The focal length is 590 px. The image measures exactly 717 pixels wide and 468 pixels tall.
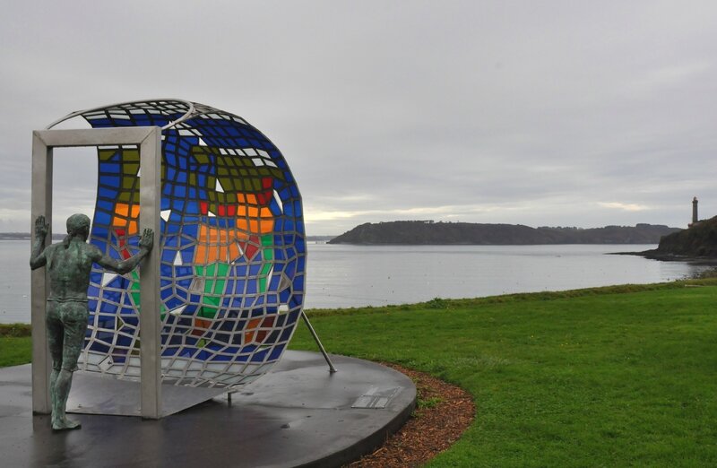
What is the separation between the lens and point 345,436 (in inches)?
273

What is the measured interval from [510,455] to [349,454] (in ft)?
5.94

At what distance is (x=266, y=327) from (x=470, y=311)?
12.4 metres

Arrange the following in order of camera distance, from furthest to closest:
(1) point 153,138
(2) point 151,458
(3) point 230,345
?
1. (3) point 230,345
2. (1) point 153,138
3. (2) point 151,458

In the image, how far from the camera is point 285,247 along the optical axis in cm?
1027

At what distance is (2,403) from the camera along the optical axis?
27.9 ft

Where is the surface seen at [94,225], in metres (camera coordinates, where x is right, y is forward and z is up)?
(-4.39, 9.84, 0.14)

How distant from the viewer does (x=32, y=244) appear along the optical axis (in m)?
7.49

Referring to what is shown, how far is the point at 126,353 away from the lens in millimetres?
9953

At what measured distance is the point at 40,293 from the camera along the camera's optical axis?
7.66 m

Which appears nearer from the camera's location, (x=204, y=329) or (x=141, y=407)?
(x=141, y=407)

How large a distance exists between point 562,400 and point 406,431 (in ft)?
8.62

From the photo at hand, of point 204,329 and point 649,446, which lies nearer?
point 649,446

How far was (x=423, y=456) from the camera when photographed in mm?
6906

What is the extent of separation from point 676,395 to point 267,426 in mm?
6068

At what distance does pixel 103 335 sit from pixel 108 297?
634 millimetres

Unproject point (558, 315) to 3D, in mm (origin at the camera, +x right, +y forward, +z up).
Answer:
(6412, 18953, -2596)

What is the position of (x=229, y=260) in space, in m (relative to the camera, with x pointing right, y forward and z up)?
(-2.37, 10.91, -0.49)

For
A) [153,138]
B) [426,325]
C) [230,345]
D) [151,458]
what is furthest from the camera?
[426,325]

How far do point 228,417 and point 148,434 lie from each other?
115 centimetres

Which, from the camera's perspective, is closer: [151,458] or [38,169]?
[151,458]

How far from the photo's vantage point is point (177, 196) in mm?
11039

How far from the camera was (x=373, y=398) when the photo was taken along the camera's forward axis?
869 cm
